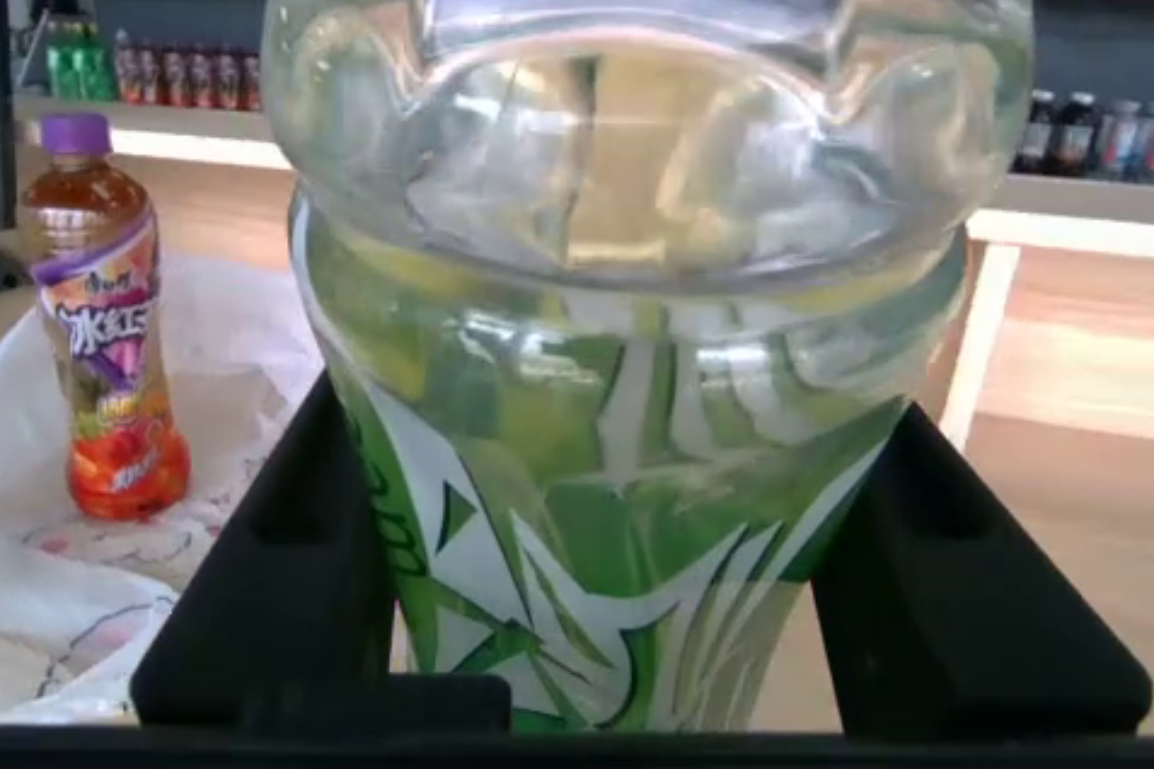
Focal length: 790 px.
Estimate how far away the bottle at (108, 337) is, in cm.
42.5
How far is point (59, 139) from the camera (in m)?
0.386
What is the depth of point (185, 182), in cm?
72.7
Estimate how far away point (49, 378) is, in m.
0.449
